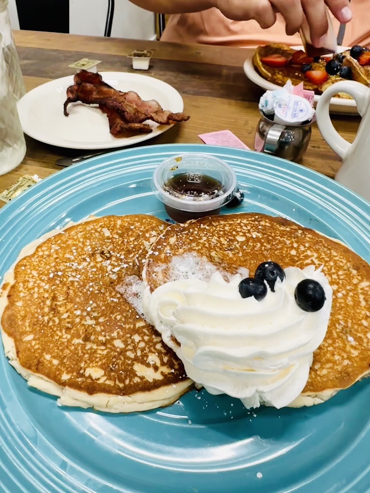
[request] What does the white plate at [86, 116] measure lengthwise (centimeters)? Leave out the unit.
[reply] 16.9
